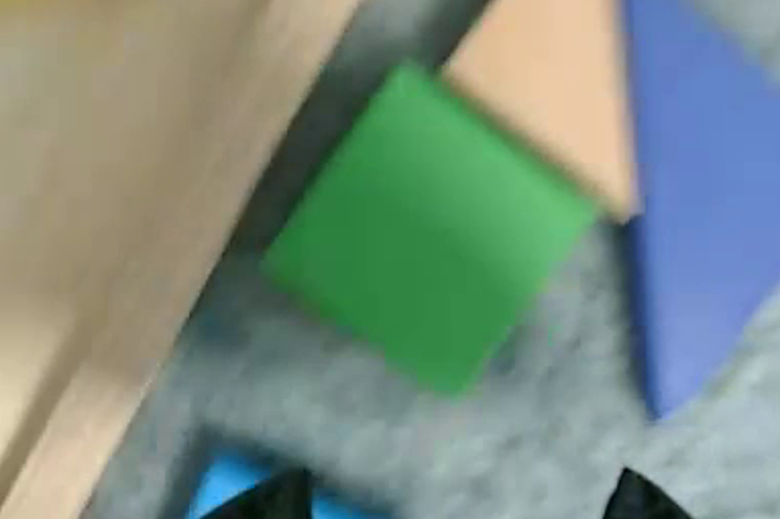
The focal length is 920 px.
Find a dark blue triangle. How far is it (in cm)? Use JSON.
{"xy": [719, 184], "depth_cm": 13.2}
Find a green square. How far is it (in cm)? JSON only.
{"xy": [424, 226], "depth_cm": 13.3}
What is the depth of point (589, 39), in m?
0.129
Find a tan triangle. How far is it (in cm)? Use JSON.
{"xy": [556, 41], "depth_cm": 12.9}
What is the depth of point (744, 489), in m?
0.150
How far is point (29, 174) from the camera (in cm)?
13.7
